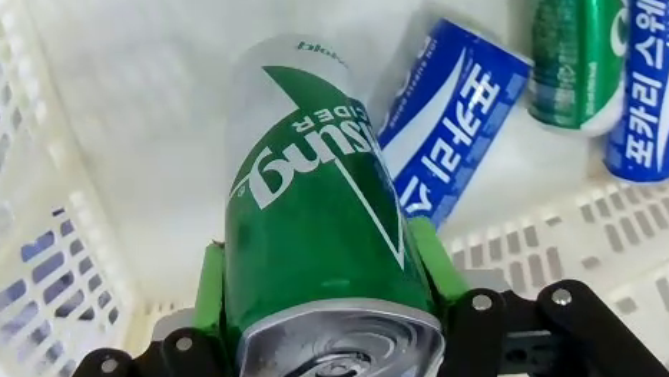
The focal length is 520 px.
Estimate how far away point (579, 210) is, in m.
0.274
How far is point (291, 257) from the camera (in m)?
0.108
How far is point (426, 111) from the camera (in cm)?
23.0
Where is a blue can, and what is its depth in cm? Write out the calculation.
Pixel: (459, 93)
Endpoints: (395, 100), (487, 148)
Span in pixels = √((487 - 395)² + (148 - 100)²) = 104 px
Physical span ≈ 4.8 cm
Distance = focal length × physical span / span in pixels = 520 × 4.8 / 104 = 24.0 cm
